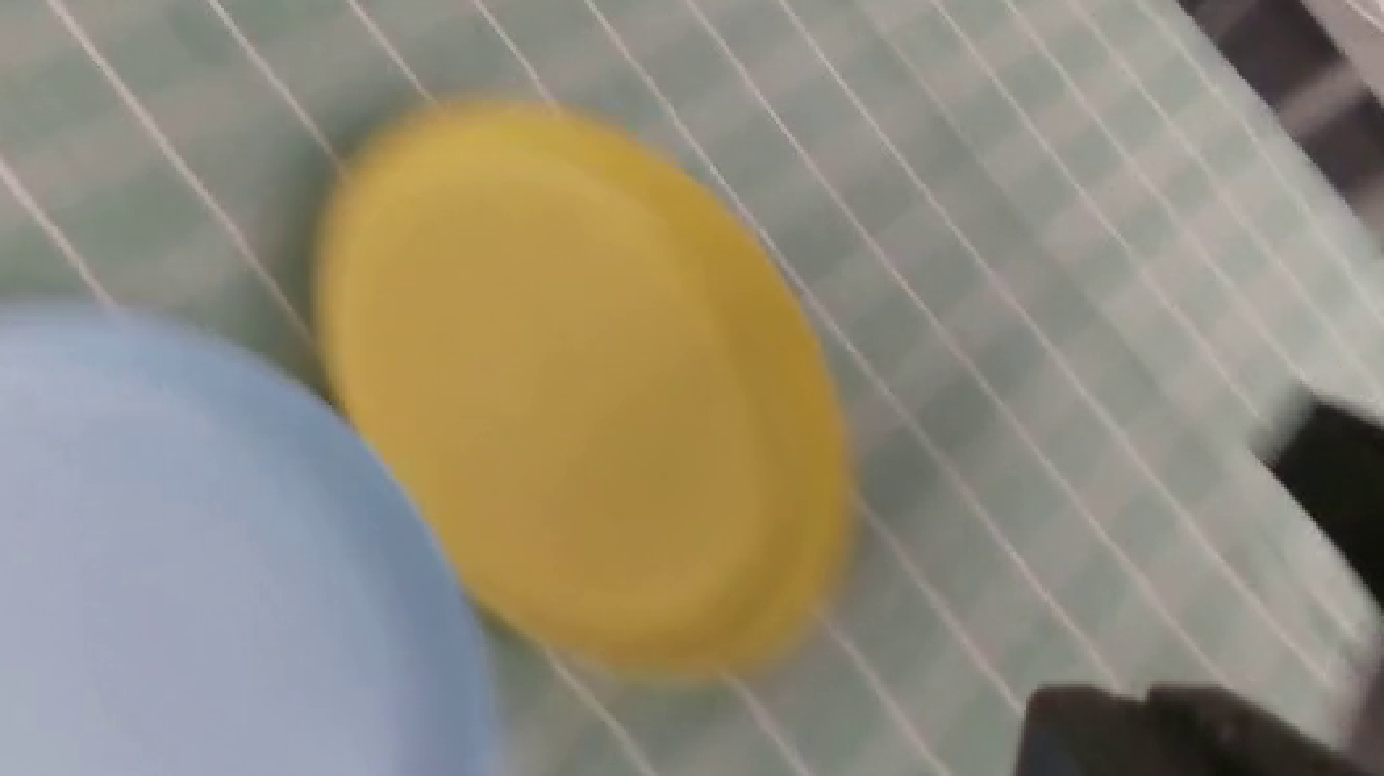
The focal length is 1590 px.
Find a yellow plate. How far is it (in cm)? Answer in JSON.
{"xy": [585, 385], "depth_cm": 48.6}
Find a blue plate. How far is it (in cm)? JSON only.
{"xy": [69, 661], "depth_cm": 37.8}
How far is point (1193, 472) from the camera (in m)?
0.583
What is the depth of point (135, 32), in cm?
47.0
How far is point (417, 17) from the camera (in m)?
0.521
